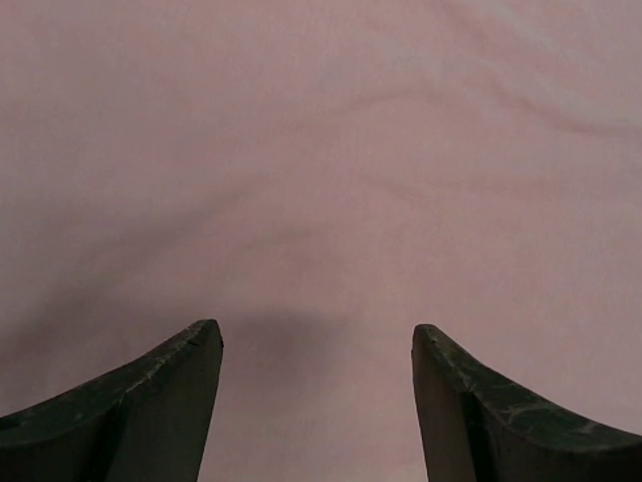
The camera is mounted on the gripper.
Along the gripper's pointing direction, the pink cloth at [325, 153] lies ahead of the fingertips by 3.2 inches.
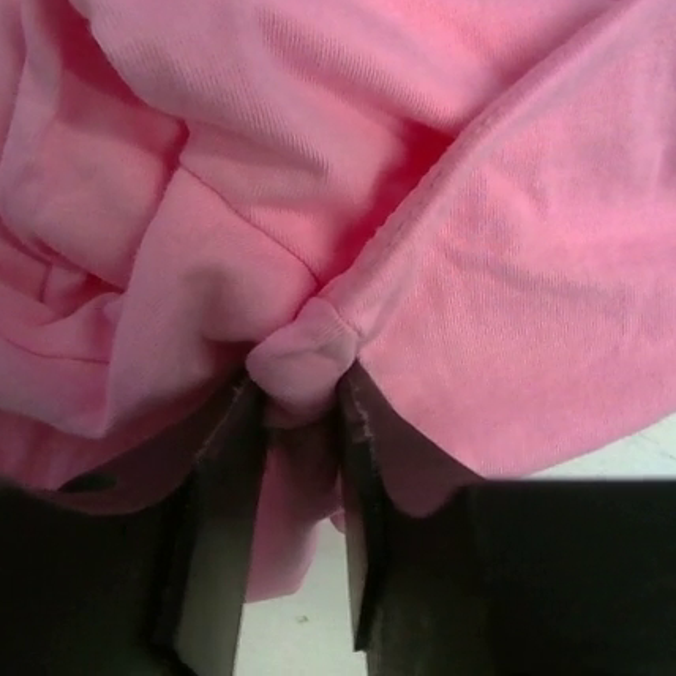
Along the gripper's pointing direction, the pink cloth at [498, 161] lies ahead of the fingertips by 1.0 inches.
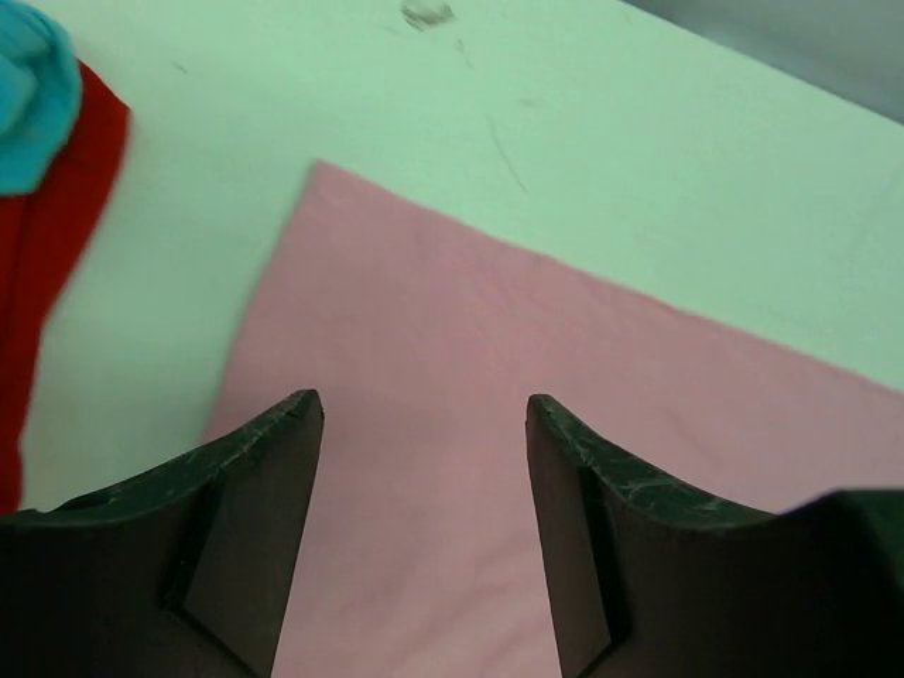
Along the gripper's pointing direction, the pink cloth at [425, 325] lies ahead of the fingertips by 3.3 inches.
